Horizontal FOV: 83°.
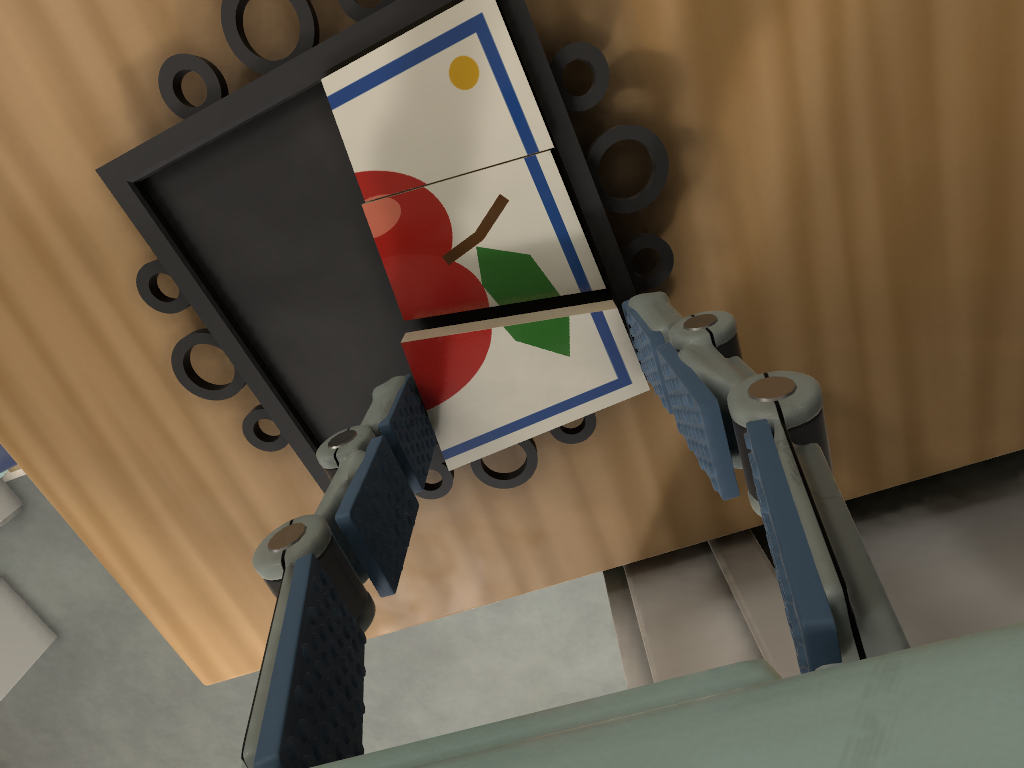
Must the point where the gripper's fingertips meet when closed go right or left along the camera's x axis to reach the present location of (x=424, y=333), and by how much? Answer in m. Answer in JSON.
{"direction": "left", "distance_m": 0.032}

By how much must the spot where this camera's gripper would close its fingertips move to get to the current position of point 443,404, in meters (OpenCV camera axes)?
(-0.027, 0.003, 0.017)

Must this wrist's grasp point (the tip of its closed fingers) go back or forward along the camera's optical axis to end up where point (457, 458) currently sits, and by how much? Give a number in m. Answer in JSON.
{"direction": "forward", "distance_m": 0.025}

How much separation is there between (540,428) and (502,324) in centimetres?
3.7

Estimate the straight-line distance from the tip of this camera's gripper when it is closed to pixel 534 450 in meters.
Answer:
0.055

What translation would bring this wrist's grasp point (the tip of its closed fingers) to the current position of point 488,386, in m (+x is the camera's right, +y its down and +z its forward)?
(-0.012, -0.003, 0.015)

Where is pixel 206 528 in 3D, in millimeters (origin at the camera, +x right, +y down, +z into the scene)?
(-133, 63, 253)

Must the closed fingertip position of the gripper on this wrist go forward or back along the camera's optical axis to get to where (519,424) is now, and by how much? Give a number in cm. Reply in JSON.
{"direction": "forward", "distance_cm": 2.0}

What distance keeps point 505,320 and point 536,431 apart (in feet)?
0.126

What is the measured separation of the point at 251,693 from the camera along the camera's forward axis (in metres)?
1.510

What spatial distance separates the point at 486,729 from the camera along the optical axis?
0.174ft

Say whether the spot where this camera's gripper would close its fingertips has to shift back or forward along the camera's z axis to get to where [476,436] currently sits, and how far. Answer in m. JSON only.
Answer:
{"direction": "forward", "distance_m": 0.022}

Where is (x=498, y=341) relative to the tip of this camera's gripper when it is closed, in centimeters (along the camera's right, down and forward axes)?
(-0.9, -1.7, 0.8)

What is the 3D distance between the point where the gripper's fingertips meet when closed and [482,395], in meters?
0.021

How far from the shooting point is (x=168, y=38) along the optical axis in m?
0.178

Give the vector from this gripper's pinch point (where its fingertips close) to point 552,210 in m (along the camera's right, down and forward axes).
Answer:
(0.008, -0.057, 0.007)

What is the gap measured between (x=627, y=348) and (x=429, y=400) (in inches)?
2.55

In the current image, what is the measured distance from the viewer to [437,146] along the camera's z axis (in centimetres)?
17.0

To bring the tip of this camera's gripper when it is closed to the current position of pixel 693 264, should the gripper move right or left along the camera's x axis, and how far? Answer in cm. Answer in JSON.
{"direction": "right", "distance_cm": 6.0}

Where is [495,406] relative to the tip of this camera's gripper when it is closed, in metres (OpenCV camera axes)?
(-0.010, 0.003, 0.017)
